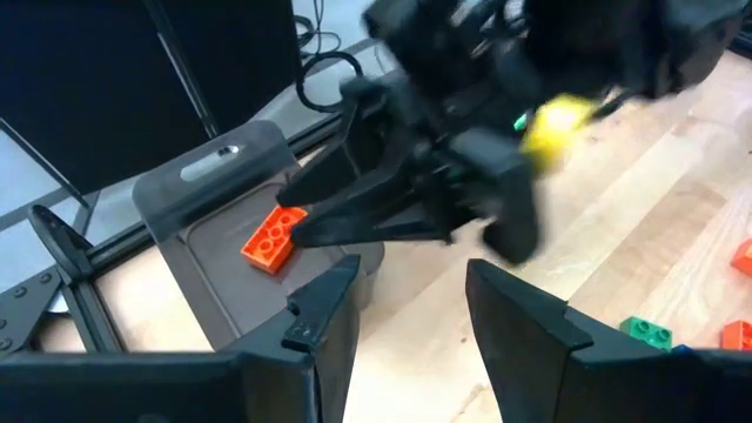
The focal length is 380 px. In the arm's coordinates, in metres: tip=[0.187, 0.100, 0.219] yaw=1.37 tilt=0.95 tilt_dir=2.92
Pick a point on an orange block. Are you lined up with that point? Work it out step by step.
Orange block: at (267, 248)
Where the gripper would land, going straight down: (383, 407)
Gap right in the picture ≈ -0.109 m
Gap up in the picture ≈ 0.128 m
Picture right, in the arm's axes = (cos(yaw), sin(yaw)) = (cos(1.37), sin(1.37)) = (0.199, 0.980)
Picture up, in the arm's axes = (-sin(yaw), cos(yaw)) = (-0.980, 0.199)
Move = gap right × picture right + gap up × picture up = -0.109 × (0.199, 0.980) + 0.128 × (-0.980, 0.199) = (-0.147, -0.081) m
Goal = tip + move = (0.187, 0.100) + (-0.147, -0.081) = (0.040, 0.019) m
Distance to move = √((-0.147)² + (-0.081)²) = 0.168 m
Lined up (within 0.02 m)? 0.168 ≥ 0.02, so no
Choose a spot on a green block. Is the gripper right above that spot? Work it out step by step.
Green block: at (651, 329)
Where the gripper would land, going straight down: (383, 407)
Gap right in the picture ≈ 0.226 m
Gap up in the picture ≈ 0.056 m
Picture right, in the arm's axes = (cos(yaw), sin(yaw)) = (cos(1.37), sin(1.37)) = (0.199, 0.980)
Picture up, in the arm's axes = (-sin(yaw), cos(yaw)) = (-0.980, 0.199)
Move = gap right × picture right + gap up × picture up = 0.226 × (0.199, 0.980) + 0.056 × (-0.980, 0.199) = (-0.010, 0.233) m
Goal = tip + move = (0.187, 0.100) + (-0.010, 0.233) = (0.177, 0.333) m
Distance to move = √((-0.010)² + 0.233²) = 0.233 m
Lined up (within 0.02 m)? 0.233 ≥ 0.02, so no
